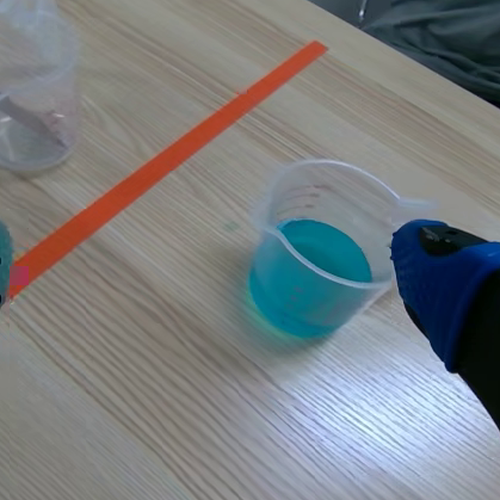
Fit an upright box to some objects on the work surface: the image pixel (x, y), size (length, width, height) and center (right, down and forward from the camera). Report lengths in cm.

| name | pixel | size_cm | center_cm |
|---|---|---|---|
| empty clear plastic cup | [321, 258] | [9.4, 9.0, 9.1] | [4.6, 0.3, 30.1] |

